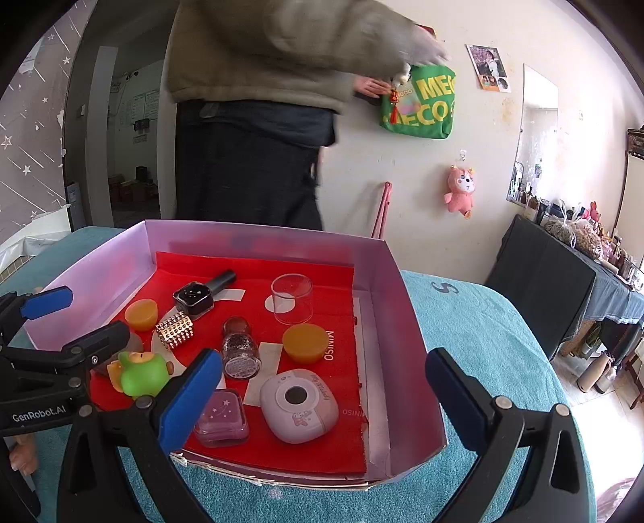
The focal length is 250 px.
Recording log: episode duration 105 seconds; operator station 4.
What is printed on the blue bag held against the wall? The bag is green rather than blue, and its visible lettering includes "MEXICO".
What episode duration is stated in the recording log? 105 seconds.
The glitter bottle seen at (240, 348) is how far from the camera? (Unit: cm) 16.4
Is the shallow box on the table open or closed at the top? The box is open at the top, leaving its contents exposed.
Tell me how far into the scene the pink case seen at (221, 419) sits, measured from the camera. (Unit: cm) 12.0
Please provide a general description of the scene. An open pinkish-purple box lined with red sits on a teal cloth, holding assorted small items such as a watch, a clear cup and a green toy. Black gripper arms with blue pads reach in from the edges of the view. Behind the table, a person in dark trousers stands near a pale wall with a hanging green bag and a pink plush toy.
